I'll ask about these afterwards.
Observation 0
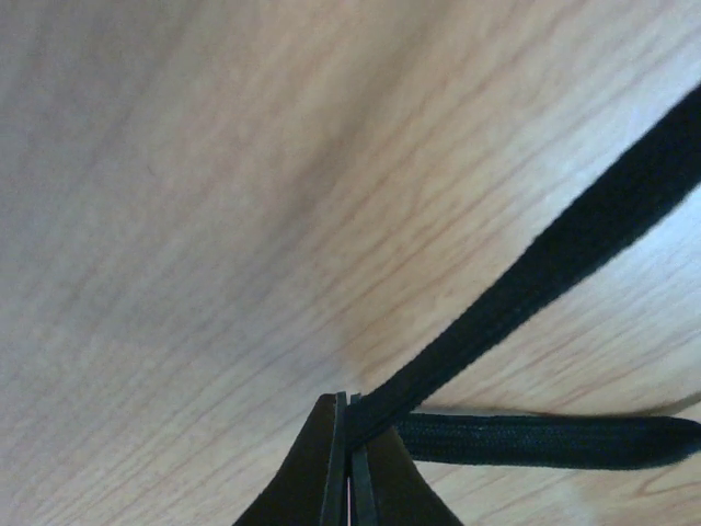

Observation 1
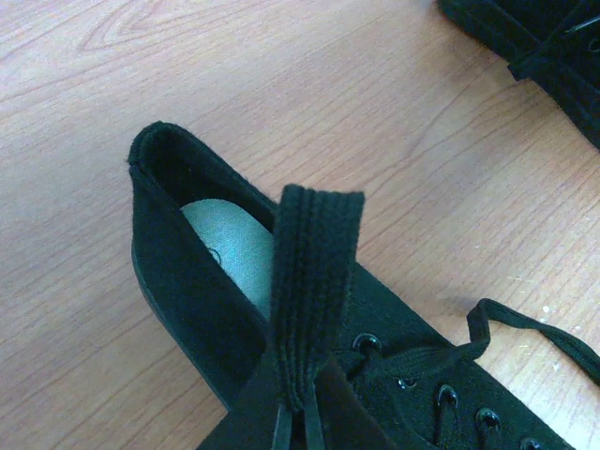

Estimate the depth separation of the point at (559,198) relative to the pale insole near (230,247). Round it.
0.05 m
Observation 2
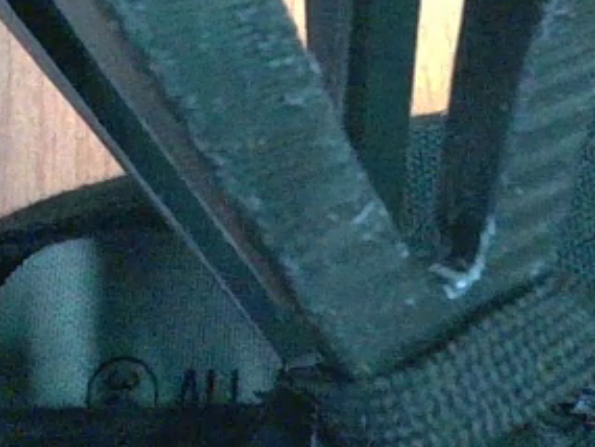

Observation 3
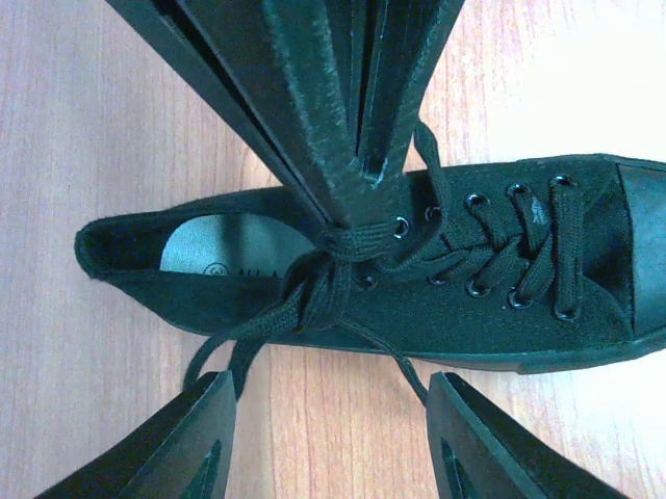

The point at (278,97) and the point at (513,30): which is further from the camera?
The point at (513,30)
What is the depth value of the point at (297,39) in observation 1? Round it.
0.25 m
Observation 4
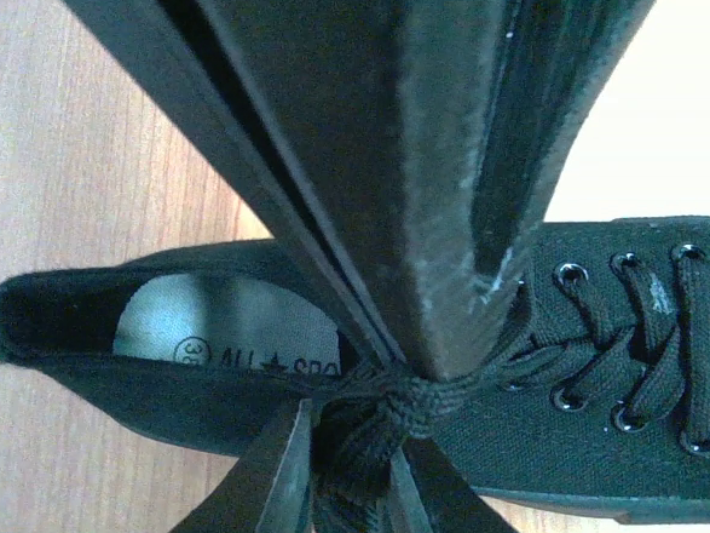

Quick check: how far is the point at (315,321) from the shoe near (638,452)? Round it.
0.10 m
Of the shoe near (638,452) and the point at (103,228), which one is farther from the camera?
The point at (103,228)
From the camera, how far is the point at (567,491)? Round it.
0.13 m
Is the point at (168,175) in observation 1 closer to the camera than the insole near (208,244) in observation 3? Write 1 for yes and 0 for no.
1
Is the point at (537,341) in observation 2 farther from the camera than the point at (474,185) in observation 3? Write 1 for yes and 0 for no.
0
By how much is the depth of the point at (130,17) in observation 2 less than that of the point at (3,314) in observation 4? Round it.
0.06 m
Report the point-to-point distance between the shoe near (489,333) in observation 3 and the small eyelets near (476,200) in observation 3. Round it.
0.05 m
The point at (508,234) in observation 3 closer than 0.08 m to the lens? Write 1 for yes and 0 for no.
0
